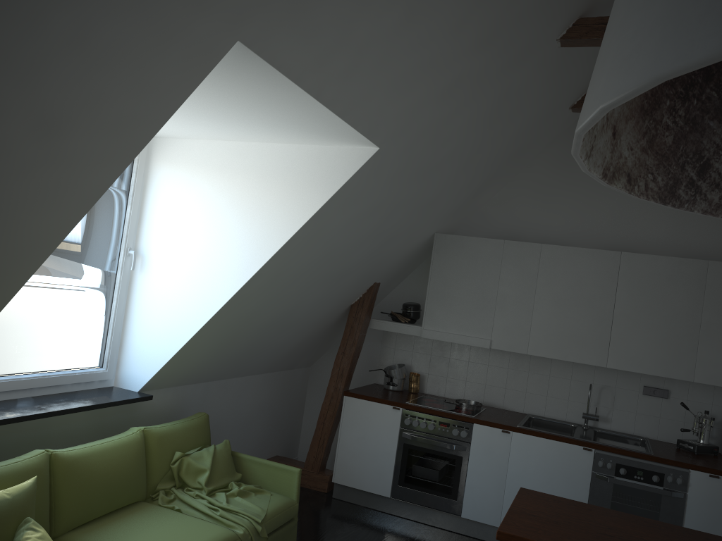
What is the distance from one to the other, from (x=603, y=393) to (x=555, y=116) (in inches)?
91.6

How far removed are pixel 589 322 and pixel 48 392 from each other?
12.5ft

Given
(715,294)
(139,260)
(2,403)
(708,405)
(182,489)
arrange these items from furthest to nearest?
(708,405), (715,294), (139,260), (182,489), (2,403)

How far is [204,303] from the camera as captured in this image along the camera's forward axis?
3821 millimetres

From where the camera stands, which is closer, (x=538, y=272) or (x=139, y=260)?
(x=139, y=260)

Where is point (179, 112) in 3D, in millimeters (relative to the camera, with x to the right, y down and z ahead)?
(-956, -834, 3293)

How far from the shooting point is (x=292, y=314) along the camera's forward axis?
185 inches

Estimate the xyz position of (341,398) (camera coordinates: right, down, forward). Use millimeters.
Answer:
(-169, 1115, 5447)

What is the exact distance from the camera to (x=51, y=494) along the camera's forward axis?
2.98m

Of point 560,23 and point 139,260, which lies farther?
point 139,260

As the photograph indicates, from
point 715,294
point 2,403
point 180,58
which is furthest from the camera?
point 715,294

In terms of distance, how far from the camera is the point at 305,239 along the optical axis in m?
3.79

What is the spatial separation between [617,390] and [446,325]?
1.51 m

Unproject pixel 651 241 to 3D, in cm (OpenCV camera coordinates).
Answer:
(241, -24, 519)

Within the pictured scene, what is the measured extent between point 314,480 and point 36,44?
452 centimetres

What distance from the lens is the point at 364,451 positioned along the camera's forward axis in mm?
5181

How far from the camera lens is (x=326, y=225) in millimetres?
3814

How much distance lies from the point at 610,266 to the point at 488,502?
6.73ft

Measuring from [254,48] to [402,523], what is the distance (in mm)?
3963

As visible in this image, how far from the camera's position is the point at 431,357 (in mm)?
5799

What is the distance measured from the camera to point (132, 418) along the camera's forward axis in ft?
12.9

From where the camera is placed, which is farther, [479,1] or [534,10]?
[534,10]

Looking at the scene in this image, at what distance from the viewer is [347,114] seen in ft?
9.78
